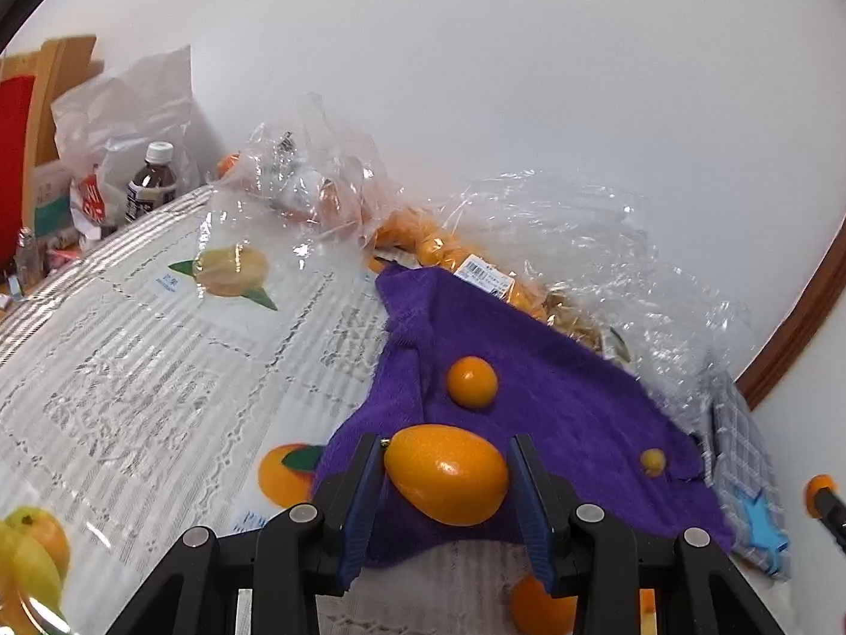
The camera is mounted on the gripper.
To look directly at the tiny yellowish fruit located at <653, 461>, should a person facing the camera head-on turn right or left?
left

If the image is turned a quarter turn counterclockwise, does the bottle located at <151, 184> end up higher or lower than the oval kumquat?
lower

To stop the oval kumquat from being pushed sideways into the bottle located at <151, 184>, which side of the oval kumquat should a stopper go on, left or right, as the camera sees it?
left

Under the convention that brightness falls off with distance from the lens in a depth image, which object shows up more dimly, the tiny yellowish fruit located at <653, 461> or the oval kumquat?
the tiny yellowish fruit

